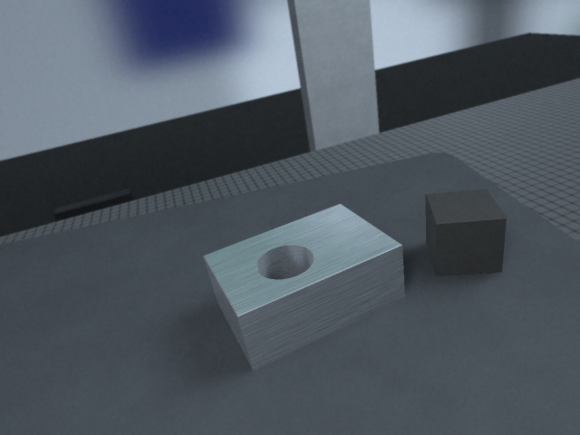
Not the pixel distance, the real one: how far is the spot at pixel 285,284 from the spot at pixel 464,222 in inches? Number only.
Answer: 4.4
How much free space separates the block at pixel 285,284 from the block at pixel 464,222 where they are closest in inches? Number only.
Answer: 1.1
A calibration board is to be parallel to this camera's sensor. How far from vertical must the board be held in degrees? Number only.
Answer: 28
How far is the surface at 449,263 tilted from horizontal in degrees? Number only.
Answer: 90
